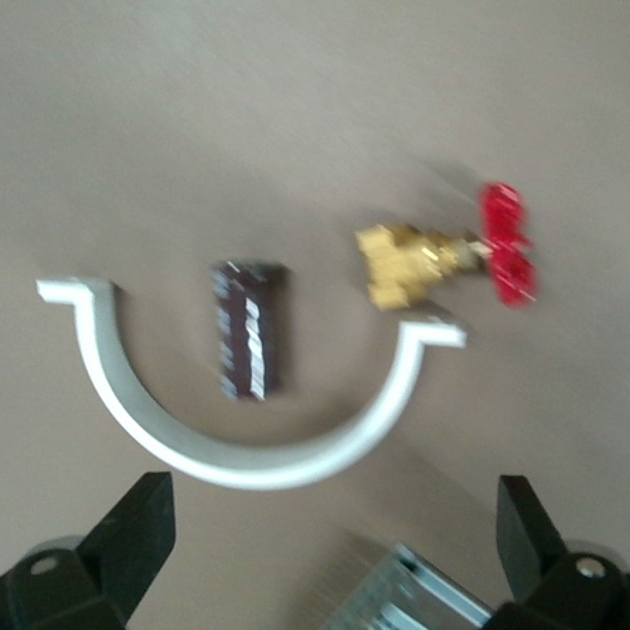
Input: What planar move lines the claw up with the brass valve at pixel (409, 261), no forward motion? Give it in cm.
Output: right: 2.7 and up: 7.1
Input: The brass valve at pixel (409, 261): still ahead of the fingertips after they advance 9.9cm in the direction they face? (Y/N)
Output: N
